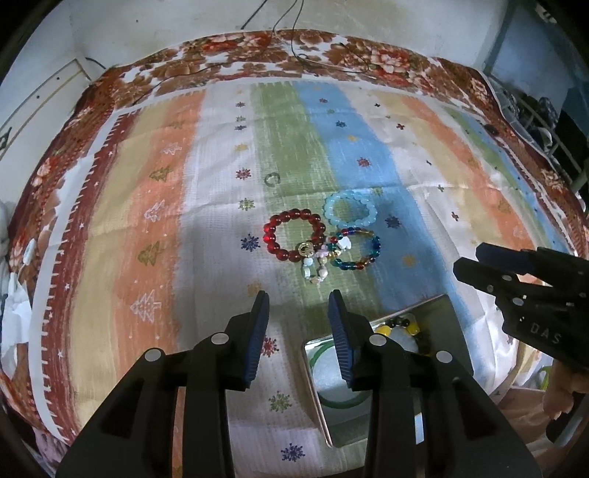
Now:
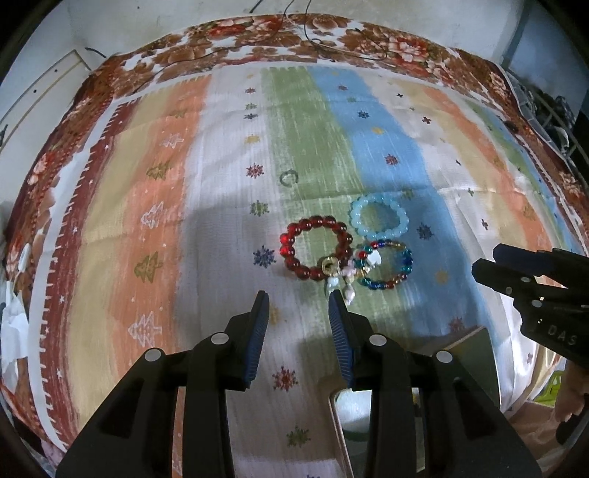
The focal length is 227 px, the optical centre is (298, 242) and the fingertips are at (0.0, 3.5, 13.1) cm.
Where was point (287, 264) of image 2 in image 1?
[269, 248]
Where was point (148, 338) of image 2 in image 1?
[148, 313]
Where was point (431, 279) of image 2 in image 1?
[399, 261]
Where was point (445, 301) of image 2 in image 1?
[413, 282]
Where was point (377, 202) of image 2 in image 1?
[348, 197]
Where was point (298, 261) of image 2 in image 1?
[279, 245]
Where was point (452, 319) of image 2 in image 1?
[421, 297]
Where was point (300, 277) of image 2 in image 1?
[280, 258]
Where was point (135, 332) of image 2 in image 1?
[136, 308]
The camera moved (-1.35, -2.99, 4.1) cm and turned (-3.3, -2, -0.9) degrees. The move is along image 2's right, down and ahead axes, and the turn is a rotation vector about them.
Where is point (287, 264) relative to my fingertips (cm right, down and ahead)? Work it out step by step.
Match in image 1: (269, 248)
Lens distortion: small
Without the rotation = (269, 248) rotated by (3.3, 2, 0.9) degrees = (277, 235)
Parallax in y = 235 - 264 = -29 px
Pixels from centre = 235 - 242 = -7 px
Depth = (focal length * move down - pixels from centre * move ahead) / parallax = (227 * (-2.99) - (-7) * 4.1) / (-29) = (-678.73 - (-28.7)) / (-29) = -650.03 / (-29) = 22.4 cm
Right of the camera = (x - centre x) * depth / focal length = (287 - 298) * 22.4 / 227 = -1.1 cm
Down from the camera = (y - centre y) * depth / focal length = (264 - 242) * 22.4 / 227 = 2.2 cm
From the fingertips = (right, down, depth) - fingertips = (-1.1, 2.2, 22.4) - (0.0, 3.5, 13.1) = (-1.1, -1.3, 9.3) cm
Would closing now pinch that exact spot? no
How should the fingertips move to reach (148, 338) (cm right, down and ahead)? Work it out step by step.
Match in image 1: (148, 313)
Lens distortion: too large to triangulate
Depth by eye: about 17.2 cm
Right of the camera: about -14.8 cm
Down from the camera: about 9.4 cm
From the fingertips = (right, down, depth) - fingertips = (-14.8, 9.4, 17.2) - (0.0, 3.5, 13.1) = (-14.8, 5.9, 4.1) cm
Would closing now pinch that exact spot? no
